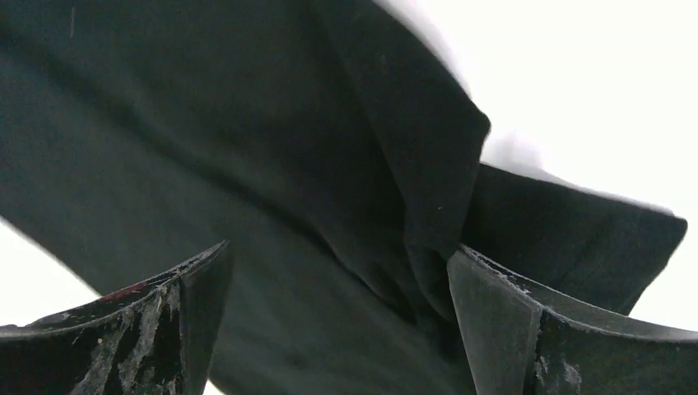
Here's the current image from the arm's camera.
**Question:** Please tell me the depth of the cloth at <206, 140> as seen from the camera. In inches, please. Round it. Just the number.
**Answer:** 7

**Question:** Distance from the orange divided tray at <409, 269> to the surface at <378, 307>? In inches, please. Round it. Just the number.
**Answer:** not in the image

**Question:** whether the surface at <604, 327> is farther from the viewer than the surface at <52, 300>
**Answer:** no

